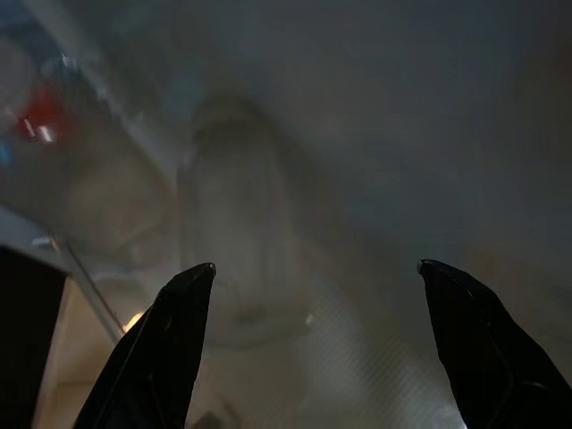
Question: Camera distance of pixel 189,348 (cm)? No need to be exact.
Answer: about 9 cm

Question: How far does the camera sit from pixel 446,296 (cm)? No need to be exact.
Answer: about 9 cm

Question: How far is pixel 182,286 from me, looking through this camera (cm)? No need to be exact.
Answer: about 10 cm

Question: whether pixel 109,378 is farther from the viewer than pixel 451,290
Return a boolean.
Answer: false

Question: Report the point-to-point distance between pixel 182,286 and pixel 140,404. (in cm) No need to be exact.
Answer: about 3 cm

